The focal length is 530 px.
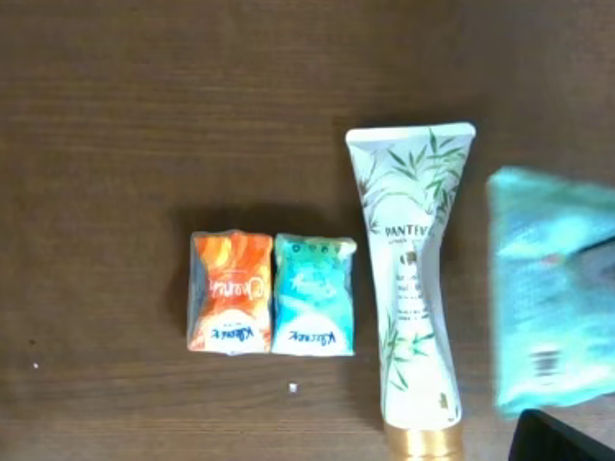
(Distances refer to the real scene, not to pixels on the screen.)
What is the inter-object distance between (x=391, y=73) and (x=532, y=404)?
247 mm

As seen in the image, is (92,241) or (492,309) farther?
(492,309)

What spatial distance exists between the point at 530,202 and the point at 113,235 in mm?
272

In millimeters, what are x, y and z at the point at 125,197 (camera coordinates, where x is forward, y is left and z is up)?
(342, 120, 22)

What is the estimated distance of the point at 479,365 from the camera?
375mm

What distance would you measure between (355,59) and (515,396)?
0.24m

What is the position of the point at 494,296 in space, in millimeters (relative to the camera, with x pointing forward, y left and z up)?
(377, -127, -45)

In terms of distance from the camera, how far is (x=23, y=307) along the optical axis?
1.093 ft

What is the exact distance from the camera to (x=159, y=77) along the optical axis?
1.134 ft

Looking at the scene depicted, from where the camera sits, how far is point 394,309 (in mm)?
325

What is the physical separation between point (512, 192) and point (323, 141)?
130mm

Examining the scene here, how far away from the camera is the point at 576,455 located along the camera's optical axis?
0.263 ft

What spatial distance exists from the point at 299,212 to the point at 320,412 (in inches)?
5.39

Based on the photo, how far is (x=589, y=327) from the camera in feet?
1.13

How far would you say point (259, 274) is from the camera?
0.33 m

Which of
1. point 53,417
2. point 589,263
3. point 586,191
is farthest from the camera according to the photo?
point 586,191

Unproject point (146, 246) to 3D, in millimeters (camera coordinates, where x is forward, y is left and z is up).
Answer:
(344, 107, -11)

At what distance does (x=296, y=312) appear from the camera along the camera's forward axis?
1.067ft

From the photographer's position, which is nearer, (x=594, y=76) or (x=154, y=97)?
(x=154, y=97)

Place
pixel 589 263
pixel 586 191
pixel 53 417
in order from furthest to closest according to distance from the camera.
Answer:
pixel 586 191 → pixel 53 417 → pixel 589 263

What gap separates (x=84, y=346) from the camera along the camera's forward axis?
339mm

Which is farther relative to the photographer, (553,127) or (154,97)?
(553,127)

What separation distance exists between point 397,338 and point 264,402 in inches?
4.02
